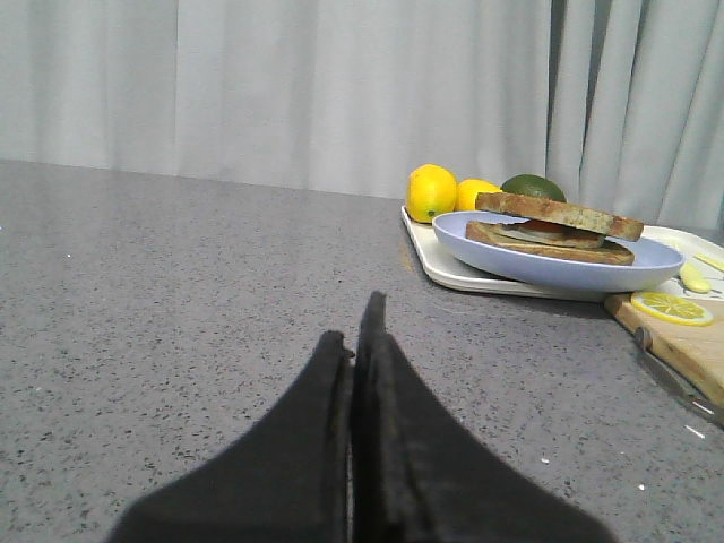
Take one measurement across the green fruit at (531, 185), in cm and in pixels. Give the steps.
True span ≈ 6.6 cm
Edge pixels: (506, 181), (561, 190)
Span in pixels = sqrt((561 - 506)^2 + (190 - 181)^2) = 56 px
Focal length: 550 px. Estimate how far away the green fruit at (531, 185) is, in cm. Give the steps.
Depth = focal length * true span / span in pixels = 550 * 6.6 / 56 = 64.8 cm
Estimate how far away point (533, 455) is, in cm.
27.4
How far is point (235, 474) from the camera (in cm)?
6.5
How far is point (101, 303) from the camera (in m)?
0.382
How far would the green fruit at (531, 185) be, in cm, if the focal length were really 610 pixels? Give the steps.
Depth = focal length * true span / span in pixels = 610 * 6.6 / 56 = 71.9 cm
